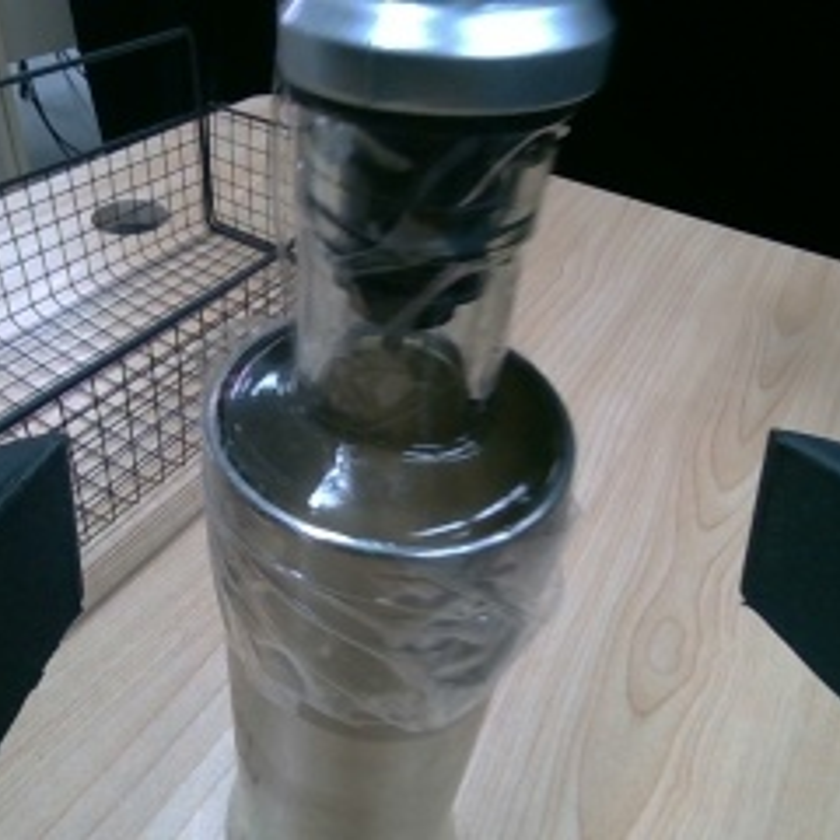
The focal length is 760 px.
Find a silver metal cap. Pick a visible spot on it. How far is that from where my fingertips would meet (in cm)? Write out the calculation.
Where the fingertips would meet: pixel (394, 470), depth ≈ 11.4 cm
Silver metal cap: pixel (407, 57), depth ≈ 6.7 cm
Ahead = object depth - fingertip depth = 6.7 - 11.4 = -4.7 cm
Right of the fingertips ≈ -0.3 cm
Down from the fingertips ≈ -4.0 cm
Total distance = √(ahead² + right² + down²) = √((-4.7)² + (-0.3)² + (-4.0)²) = 6.2 cm
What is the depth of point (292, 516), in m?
0.098
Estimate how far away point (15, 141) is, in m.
1.614
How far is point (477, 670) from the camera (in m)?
0.116
